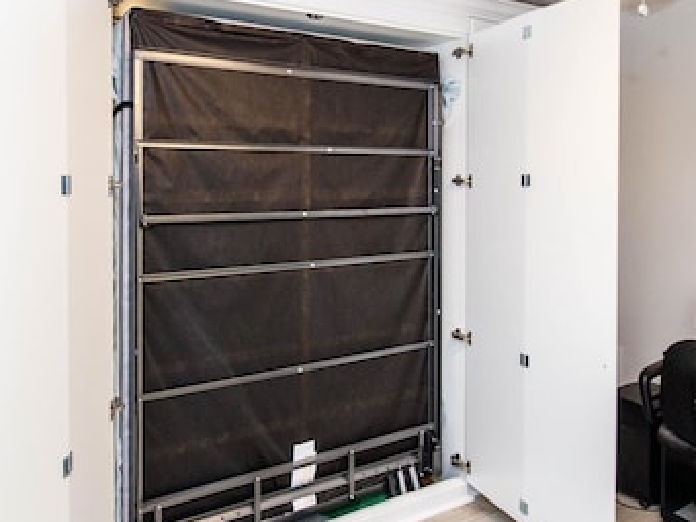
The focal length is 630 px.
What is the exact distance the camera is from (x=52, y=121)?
162cm

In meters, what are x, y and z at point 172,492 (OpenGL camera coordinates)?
(-0.71, -0.93, -2.44)

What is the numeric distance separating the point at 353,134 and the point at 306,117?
0.83 feet

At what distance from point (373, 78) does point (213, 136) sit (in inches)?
33.1

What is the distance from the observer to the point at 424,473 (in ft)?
10.4

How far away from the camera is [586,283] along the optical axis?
241 centimetres

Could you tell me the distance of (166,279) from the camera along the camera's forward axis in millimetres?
2390

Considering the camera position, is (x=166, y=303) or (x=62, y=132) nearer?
(x=62, y=132)

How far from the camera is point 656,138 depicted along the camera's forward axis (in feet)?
11.5

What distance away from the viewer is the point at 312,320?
2.78 meters

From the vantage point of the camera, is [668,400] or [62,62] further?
[668,400]

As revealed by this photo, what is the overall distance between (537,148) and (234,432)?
1.72 m

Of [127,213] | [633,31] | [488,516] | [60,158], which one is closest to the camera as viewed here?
[60,158]

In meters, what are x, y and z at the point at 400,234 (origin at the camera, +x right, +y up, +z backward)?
(0.25, 0.13, -3.05)

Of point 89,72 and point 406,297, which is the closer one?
point 89,72

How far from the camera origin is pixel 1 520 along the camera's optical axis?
1408 millimetres

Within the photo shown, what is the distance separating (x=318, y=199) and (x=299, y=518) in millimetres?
1477

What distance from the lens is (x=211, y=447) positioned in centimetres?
254

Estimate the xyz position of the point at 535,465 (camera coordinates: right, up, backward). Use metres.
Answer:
(0.79, -0.87, -2.67)

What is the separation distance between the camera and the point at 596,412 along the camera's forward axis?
2392 mm

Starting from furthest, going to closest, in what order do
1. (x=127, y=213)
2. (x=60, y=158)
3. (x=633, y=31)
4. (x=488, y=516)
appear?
(x=633, y=31), (x=488, y=516), (x=127, y=213), (x=60, y=158)

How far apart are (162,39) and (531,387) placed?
2.04 m

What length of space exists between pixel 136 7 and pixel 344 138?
3.30 feet
